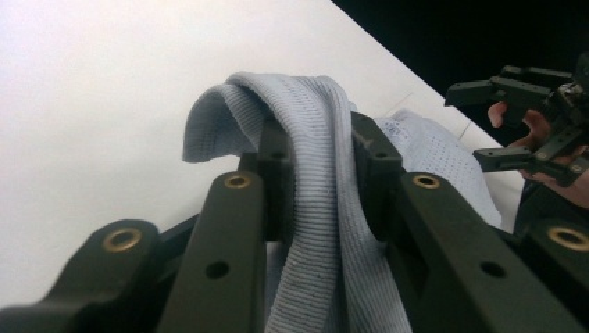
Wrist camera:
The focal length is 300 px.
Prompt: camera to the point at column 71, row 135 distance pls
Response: 7.9 inches.

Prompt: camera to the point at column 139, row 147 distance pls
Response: 8.5 inches.

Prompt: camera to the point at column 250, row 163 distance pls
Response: 3.8 inches.

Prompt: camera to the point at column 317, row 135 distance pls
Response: 4.0 inches.

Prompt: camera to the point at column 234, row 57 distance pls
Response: 12.6 inches.

